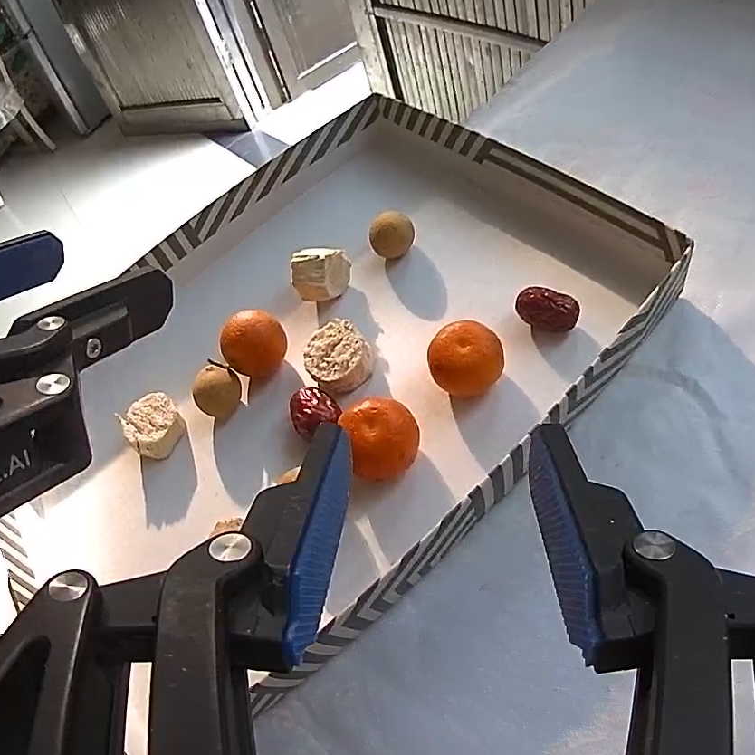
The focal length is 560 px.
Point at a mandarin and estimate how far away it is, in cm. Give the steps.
Location: (463, 353)
Edges: (427, 358), (503, 358)
Size in the image = 503 − 427 = 76 px
True size ≈ 3.1 cm
Depth = focal length × true size / size in the image = 560 × 3.1 / 76 = 22.8 cm
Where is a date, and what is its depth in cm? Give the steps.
Location: (544, 308)
Edges: (516, 299), (577, 319)
Size in the image = √((577 − 516)² + (319 − 299)²) = 64 px
True size ≈ 2.9 cm
Depth = focal length × true size / size in the image = 560 × 2.9 / 64 = 25.4 cm
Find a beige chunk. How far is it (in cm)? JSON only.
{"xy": [152, 423], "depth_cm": 23.8}
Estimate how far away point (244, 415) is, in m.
0.252
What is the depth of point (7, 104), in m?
1.940
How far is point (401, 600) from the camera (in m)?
0.190
